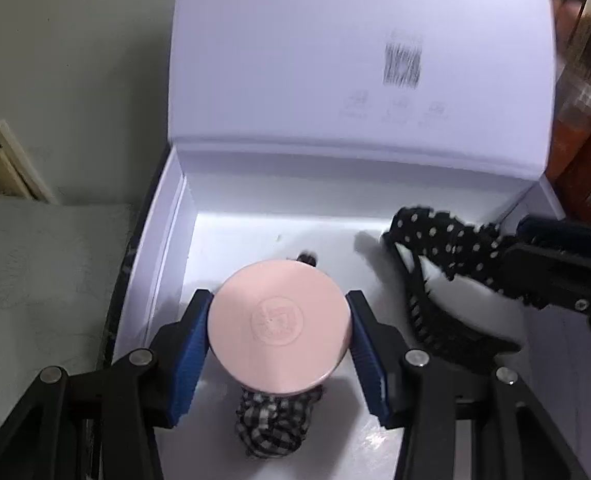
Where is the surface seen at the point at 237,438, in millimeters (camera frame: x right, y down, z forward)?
(-26, 94, 127)

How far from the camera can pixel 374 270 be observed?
17.6 centimetres

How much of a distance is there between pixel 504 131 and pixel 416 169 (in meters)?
0.06

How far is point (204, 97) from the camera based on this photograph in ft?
0.43

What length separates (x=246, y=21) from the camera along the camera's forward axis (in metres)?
0.12

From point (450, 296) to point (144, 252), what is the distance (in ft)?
0.54

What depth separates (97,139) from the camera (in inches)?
16.79

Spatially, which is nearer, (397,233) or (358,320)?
(358,320)

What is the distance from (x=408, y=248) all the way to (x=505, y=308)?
0.09 metres

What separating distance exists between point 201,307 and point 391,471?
0.408 ft

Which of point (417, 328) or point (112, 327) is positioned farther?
point (417, 328)

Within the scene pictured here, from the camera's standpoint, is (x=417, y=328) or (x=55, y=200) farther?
(x=55, y=200)

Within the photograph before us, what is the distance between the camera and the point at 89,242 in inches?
18.78

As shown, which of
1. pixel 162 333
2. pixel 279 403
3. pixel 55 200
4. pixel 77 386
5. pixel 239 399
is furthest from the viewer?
pixel 55 200

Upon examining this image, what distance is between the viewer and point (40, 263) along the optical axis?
0.43 metres

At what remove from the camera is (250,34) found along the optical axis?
0.397 ft

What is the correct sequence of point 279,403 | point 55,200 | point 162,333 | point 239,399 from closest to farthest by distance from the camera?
point 162,333 → point 279,403 → point 239,399 → point 55,200

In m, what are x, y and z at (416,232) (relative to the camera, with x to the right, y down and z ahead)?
(0.058, -0.003, 0.145)

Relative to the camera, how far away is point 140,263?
11.1 centimetres

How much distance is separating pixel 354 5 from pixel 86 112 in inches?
17.44

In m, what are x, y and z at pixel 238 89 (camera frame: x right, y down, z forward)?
(-0.026, -0.069, 0.132)

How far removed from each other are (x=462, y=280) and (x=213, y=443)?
0.17 meters

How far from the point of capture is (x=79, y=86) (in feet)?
1.11
